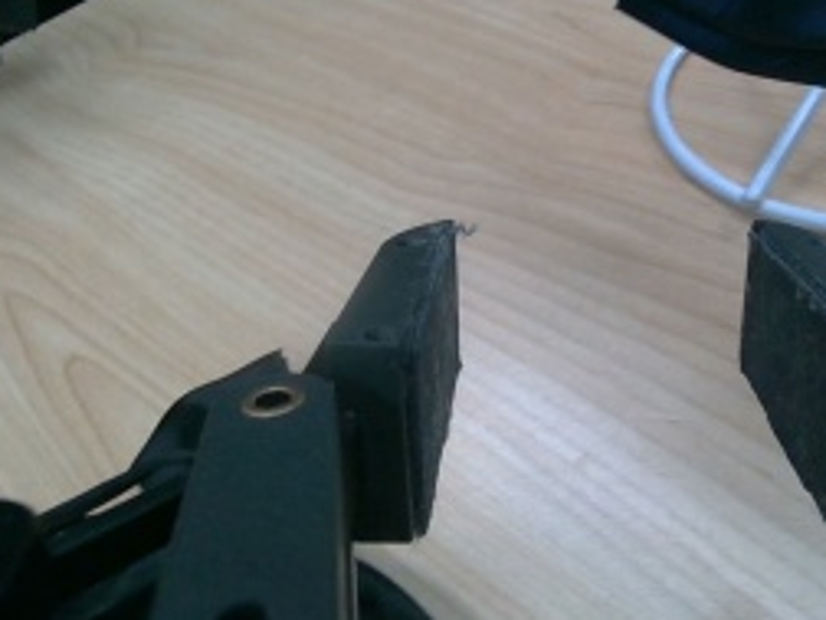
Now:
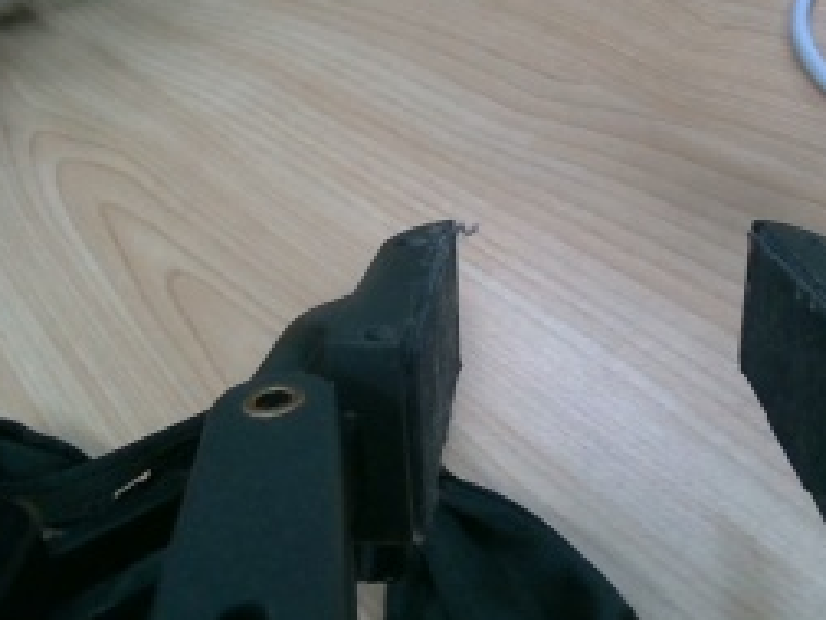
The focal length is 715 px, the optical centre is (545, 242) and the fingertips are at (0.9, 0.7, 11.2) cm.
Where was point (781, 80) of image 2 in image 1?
[639, 152]
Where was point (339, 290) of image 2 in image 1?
[227, 367]
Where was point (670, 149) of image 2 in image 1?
[536, 221]
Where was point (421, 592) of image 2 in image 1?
out of view
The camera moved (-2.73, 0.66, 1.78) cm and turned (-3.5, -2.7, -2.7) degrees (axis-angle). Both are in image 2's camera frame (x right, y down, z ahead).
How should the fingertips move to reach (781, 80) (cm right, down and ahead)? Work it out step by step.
Match in image 1: (639, 152)
Lens distortion: small
Corrected for the turn = (639, 152) rotated by (3.5, 2.7, 2.7) degrees = (680, 112)
Disparity in x = 680 - 781 = -101 px
Pixels from centre = 680 - 545 = 135 px
Depth = (focal length * move right - pixels from centre * move ahead) / disparity = (715 * (-2.73) - 135 * 1.78) / (-101) = (-1951.95 - 240.3) / (-101) = -2192.25 / (-101) = 21.7 cm
Right of the camera = (x - centre x) * depth / focal length = (781 - 545) * 21.7 / 715 = 7.2 cm
Down from the camera = (y - centre y) * depth / focal length = (80 - 242) * 21.7 / 715 = -4.9 cm
From the fingertips = (right, down, depth) - fingertips = (7.2, -4.9, 21.7) - (0.9, 0.7, 11.2) = (6.3, -5.6, 10.5) cm
Between the fingers? no
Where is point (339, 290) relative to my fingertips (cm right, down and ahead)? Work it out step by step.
Match in image 1: (227, 367)
Lens distortion: small
Corrected for the turn = (227, 367) rotated by (3.5, 2.7, 2.7) degrees = (265, 307)
Disparity in x = 265 - 339 = -74 px
Pixels from centre = 265 - 545 = -280 px
Depth = (focal length * move right - pixels from centre * move ahead) / disparity = (715 * (-2.73) - (-280) * 1.78) / (-74) = (-1951.95 - (-498.4)) / (-74) = -1453.55 / (-74) = 19.6 cm
Right of the camera = (x - centre x) * depth / focal length = (339 - 545) * 19.6 / 715 = -5.6 cm
Down from the camera = (y - centre y) * depth / focal length = (290 - 242) * 19.6 / 715 = 1.3 cm
From the fingertips = (right, down, depth) - fingertips = (-5.6, 1.3, 19.6) - (0.9, 0.7, 11.2) = (-6.5, 0.6, 8.4) cm
Between the fingers? no
